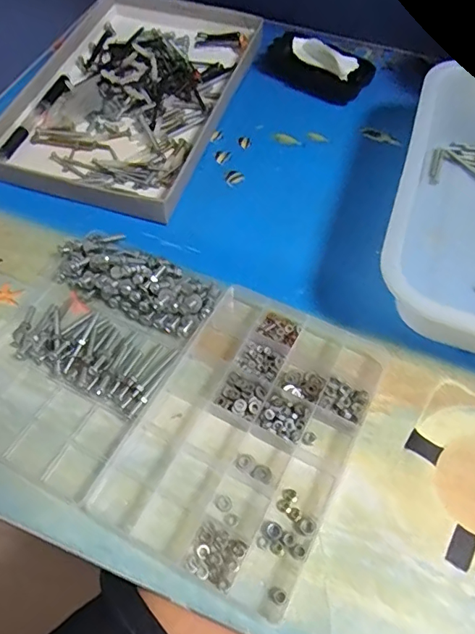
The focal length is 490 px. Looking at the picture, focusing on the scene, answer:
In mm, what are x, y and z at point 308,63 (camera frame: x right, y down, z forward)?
(74, -262, 513)

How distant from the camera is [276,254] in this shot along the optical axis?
1.388 feet

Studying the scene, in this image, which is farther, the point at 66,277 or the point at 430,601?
the point at 66,277

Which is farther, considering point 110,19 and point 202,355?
point 110,19

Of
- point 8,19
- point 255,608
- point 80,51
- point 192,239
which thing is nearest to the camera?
point 255,608

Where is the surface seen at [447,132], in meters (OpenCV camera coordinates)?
(0.204, -0.178, 0.483)

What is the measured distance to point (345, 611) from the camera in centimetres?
28.2

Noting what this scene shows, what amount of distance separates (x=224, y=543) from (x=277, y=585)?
0.125 ft

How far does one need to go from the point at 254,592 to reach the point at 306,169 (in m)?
0.357

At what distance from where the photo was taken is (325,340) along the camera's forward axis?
1.226 feet

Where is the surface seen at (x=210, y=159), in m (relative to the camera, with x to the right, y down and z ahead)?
(-0.026, -0.150, 0.470)

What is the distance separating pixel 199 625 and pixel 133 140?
0.409 metres

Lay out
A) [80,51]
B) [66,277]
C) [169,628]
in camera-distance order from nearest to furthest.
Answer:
[169,628], [66,277], [80,51]

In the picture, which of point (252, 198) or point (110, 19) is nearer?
point (252, 198)

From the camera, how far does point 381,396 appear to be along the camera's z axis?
35.0 centimetres

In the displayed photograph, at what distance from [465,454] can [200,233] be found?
10.56 inches

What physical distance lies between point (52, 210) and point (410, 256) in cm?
30.2

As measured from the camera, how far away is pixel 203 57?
55.4cm

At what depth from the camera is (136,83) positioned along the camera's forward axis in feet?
1.644

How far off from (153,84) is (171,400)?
0.336 metres

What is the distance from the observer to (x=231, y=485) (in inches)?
12.41

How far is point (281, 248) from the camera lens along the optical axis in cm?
42.6

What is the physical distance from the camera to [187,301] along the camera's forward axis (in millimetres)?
361
